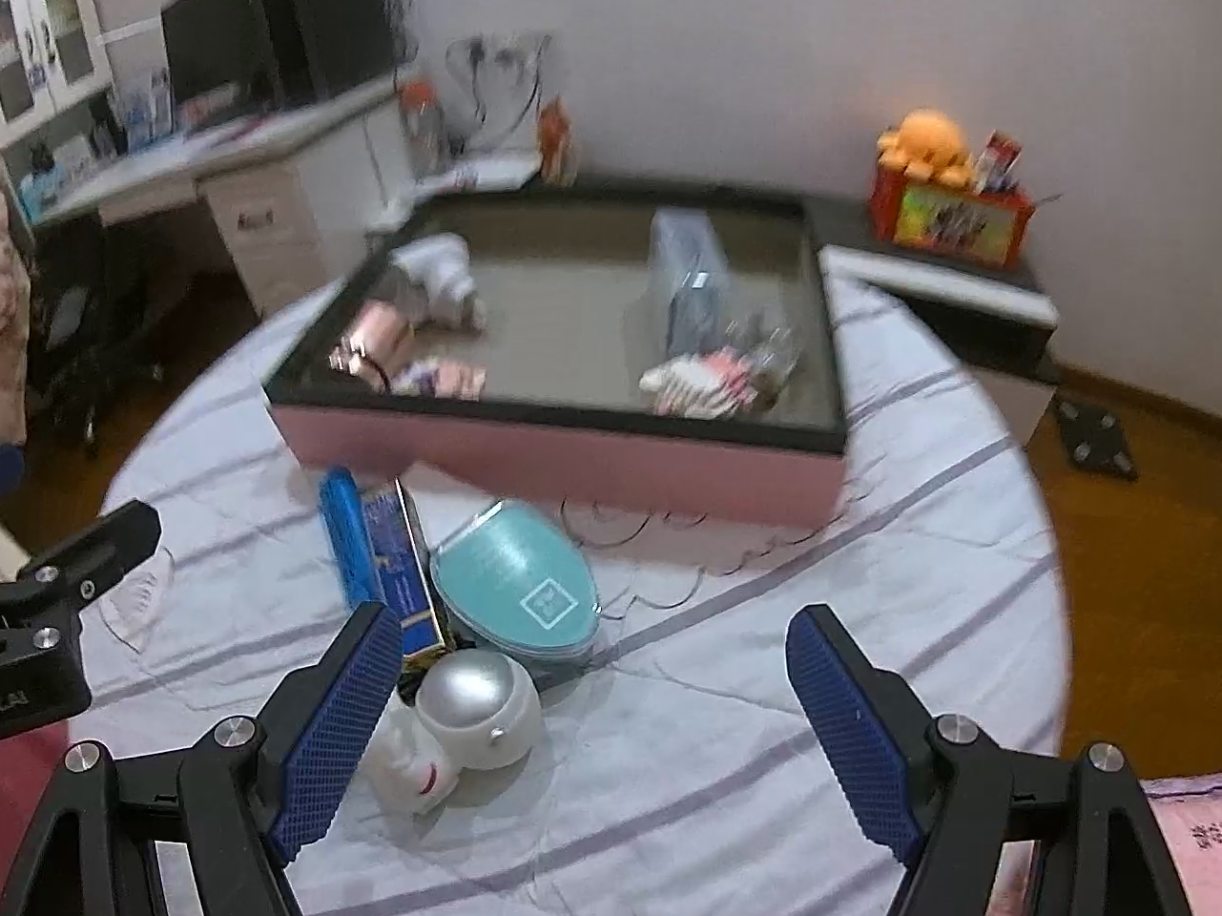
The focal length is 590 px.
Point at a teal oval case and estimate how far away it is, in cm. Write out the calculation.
Location: (522, 584)
Opposite edges: (470, 636), (577, 548)
Size in pixels = √((577 - 470)² + (636 - 548)²) = 139 px
Actual size ≈ 5.2 cm
Distance = focal length · actual size / size in pixels = 590 · 5.2 / 139 = 22.1 cm
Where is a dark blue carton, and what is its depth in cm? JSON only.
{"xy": [403, 570], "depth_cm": 21.9}
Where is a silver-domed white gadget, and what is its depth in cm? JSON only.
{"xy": [474, 713], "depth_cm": 17.6}
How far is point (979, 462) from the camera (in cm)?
26.3
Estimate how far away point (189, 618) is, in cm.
23.7
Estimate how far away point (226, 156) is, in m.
0.91
